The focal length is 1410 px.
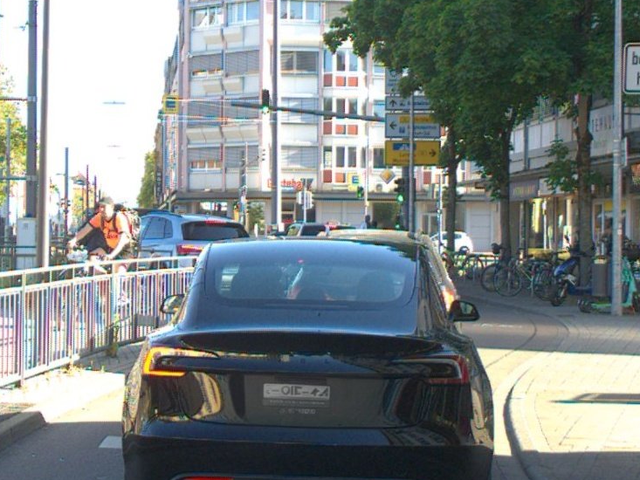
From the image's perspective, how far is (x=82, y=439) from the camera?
9.90 m

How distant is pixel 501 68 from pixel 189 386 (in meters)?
22.7

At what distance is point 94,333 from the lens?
1361 centimetres

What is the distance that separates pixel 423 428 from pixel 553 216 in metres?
42.4

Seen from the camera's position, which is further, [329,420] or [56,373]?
[56,373]

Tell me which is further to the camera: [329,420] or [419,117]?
[419,117]

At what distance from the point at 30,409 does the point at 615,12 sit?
1950cm

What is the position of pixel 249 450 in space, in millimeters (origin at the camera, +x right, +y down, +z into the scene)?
(-320, 904, 6354)

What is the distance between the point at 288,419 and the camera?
6.40 m

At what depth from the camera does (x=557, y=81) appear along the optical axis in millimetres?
28769

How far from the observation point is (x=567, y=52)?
94.0 feet

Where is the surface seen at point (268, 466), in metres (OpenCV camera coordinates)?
(-0.23, 0.98, 6.38)

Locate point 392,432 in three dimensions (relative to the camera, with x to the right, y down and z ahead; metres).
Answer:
(0.32, 0.82, 6.35)

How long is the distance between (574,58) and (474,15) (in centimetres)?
341

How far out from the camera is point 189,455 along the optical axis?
634cm

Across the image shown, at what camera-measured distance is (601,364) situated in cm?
1608

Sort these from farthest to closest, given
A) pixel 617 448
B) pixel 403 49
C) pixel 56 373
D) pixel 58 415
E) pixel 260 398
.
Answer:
pixel 403 49 → pixel 56 373 → pixel 58 415 → pixel 617 448 → pixel 260 398

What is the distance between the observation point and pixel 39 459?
9040 mm

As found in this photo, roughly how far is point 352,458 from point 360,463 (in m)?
0.06

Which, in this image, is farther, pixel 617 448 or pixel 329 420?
pixel 617 448

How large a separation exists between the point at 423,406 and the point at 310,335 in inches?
23.3

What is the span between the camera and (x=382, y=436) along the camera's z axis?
20.4 ft

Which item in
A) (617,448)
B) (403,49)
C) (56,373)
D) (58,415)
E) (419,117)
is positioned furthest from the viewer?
(419,117)
